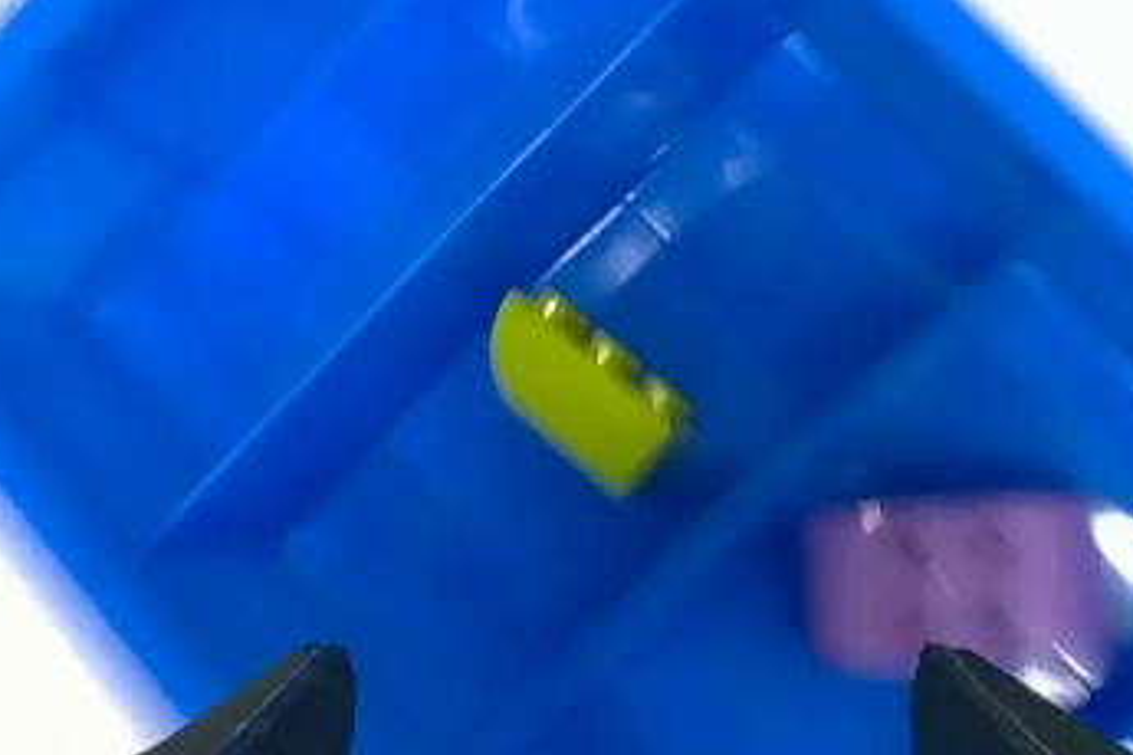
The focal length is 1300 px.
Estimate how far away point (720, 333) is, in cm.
32.3
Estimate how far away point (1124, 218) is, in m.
0.222
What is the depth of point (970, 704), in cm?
12.6
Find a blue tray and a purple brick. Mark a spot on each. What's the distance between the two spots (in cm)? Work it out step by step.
Blue tray: at (474, 8), depth ≈ 34.0 cm
Purple brick: at (999, 576), depth ≈ 27.4 cm
Difference in the image plane ≈ 18.9 cm
Depth difference = 34.0 − 27.4 = 6.6 cm
Total distance = √(difference in the image plane² + depth difference²) = √(18.9² + 6.6²) = 20.0 cm
